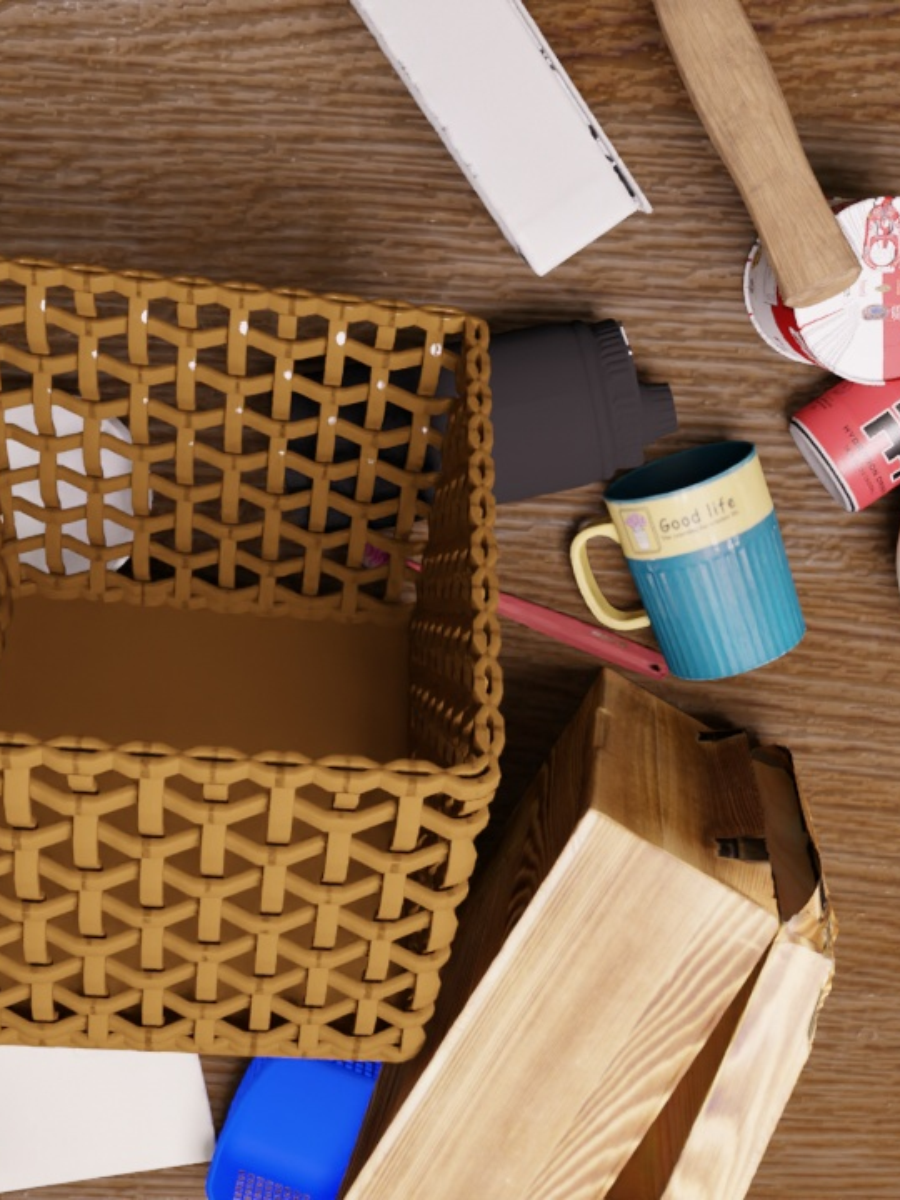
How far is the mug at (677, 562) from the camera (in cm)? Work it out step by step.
Edges: (652, 460), (711, 681)
Actual size across the view ≈ 12.3 cm
Size in the image = √((711 − 652)² + (681 − 460)²) = 229 px
Focal length ≈ 1530 px
Distance from the camera = focal length × actual size / size in the image = 1530 × 12.3 / 229 = 82.2 cm
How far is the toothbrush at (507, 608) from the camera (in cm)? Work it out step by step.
Edges: (365, 549), (669, 672)
Actual size across the view ≈ 18.2 cm
Size in the image = √((669 − 365)² + (672 − 549)²) = 328 px
Distance from the camera = focal length × actual size / size in the image = 1530 × 18.2 / 328 = 84.9 cm
